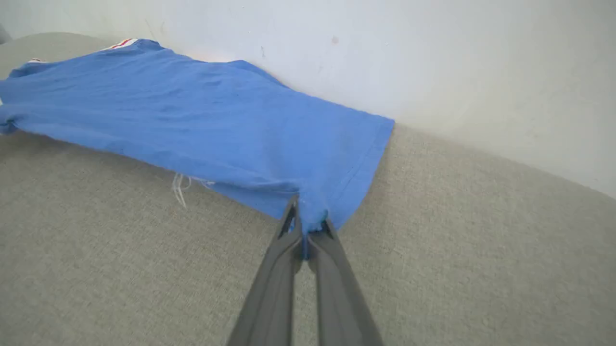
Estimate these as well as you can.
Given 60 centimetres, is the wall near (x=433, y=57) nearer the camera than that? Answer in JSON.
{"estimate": true}
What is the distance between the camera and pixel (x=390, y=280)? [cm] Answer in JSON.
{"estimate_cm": 17.1}
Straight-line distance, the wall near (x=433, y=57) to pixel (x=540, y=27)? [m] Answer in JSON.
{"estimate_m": 0.113}
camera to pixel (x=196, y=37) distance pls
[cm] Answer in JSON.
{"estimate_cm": 45.4}
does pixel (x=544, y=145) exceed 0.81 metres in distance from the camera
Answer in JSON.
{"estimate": false}
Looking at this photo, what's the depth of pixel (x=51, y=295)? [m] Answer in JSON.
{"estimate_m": 0.150}
